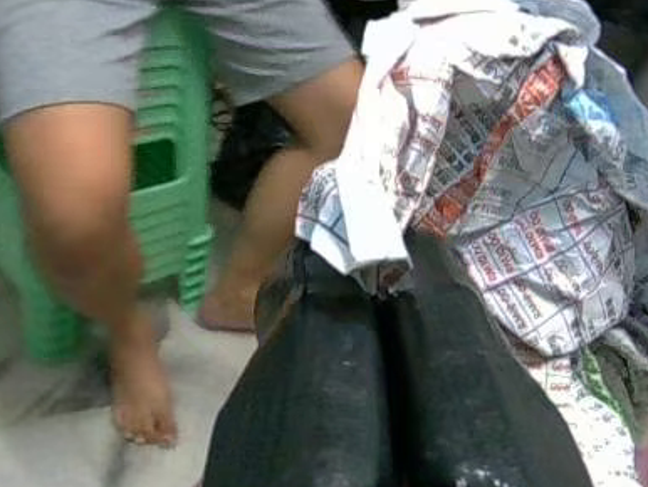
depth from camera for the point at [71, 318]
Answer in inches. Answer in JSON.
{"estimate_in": 40.2}
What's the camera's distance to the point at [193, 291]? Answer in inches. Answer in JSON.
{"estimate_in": 47.3}
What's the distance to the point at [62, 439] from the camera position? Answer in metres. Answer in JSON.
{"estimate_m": 0.951}
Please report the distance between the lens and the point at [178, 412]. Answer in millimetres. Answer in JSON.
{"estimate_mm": 1033}
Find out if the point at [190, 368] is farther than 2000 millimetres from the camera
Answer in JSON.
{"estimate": false}
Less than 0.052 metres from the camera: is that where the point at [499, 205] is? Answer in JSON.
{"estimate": false}
